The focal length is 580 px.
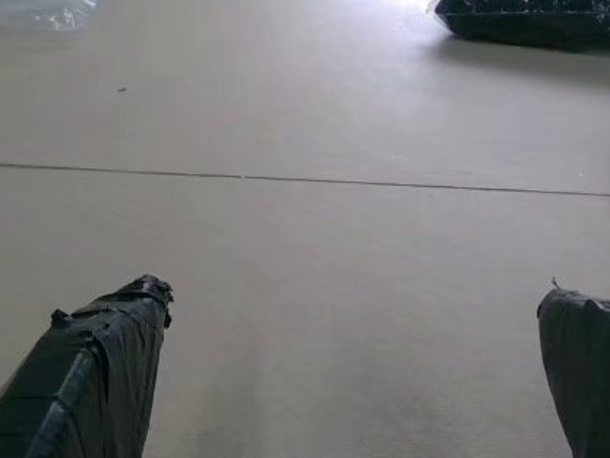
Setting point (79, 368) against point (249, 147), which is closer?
point (79, 368)

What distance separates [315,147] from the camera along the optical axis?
0.821 feet

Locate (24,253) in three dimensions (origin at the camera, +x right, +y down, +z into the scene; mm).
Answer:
(-90, 8, 182)

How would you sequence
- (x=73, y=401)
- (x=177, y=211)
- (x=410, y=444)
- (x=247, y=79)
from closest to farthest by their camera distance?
(x=73, y=401)
(x=410, y=444)
(x=177, y=211)
(x=247, y=79)

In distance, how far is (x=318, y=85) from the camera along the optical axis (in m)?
0.312

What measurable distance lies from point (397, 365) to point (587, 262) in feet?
0.261

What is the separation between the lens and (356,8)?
44.3 centimetres

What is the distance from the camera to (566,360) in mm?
90

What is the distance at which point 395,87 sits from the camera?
31.3 centimetres

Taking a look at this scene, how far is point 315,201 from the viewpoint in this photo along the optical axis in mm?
213

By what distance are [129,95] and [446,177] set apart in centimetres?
16.6

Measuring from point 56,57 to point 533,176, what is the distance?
0.273 meters

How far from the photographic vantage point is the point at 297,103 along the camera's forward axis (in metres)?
0.290

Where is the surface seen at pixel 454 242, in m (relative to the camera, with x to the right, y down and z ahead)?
(0.050, 0.005, 0.193)

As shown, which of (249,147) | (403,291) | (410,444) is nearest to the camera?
(410,444)

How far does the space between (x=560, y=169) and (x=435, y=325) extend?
11.3cm

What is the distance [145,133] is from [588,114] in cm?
21.2

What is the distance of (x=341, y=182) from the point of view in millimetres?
225

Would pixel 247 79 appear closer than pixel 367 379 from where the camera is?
No

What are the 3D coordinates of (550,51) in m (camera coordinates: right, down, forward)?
(0.153, -0.110, 0.368)

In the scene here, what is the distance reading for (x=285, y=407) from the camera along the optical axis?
13.8 centimetres

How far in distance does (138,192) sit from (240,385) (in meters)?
0.102

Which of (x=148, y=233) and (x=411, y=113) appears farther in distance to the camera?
(x=411, y=113)
